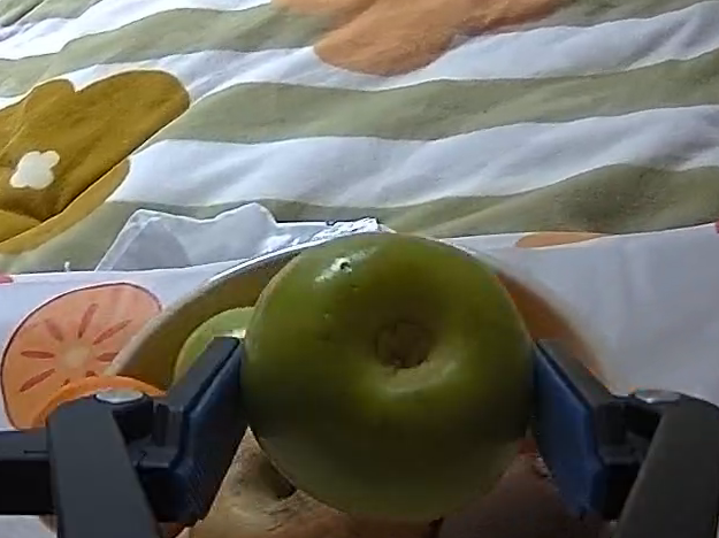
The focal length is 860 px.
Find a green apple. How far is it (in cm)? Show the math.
Location: (385, 352)
Opposite edges: (242, 367), (532, 386)
Apparent size = √((532 - 242)² + (386 - 367)²) = 291 px
Real size ≈ 4.3 cm
Distance = focal length · real size / apparent size = 860 · 4.3 / 291 = 12.7 cm
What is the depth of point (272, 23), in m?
0.836
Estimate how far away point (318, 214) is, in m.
0.651
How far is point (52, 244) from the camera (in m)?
0.648
